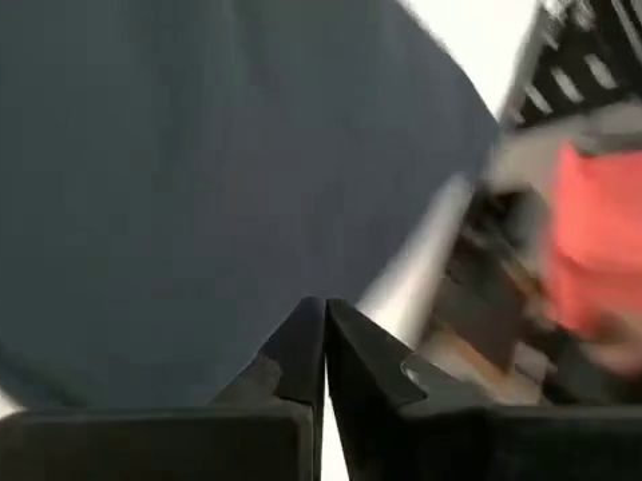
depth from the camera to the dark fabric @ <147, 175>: 19.3cm.
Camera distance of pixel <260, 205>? 22.8cm.
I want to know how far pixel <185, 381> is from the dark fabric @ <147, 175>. 9.7cm.
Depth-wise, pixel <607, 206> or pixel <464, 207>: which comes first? Pixel <464, 207>.
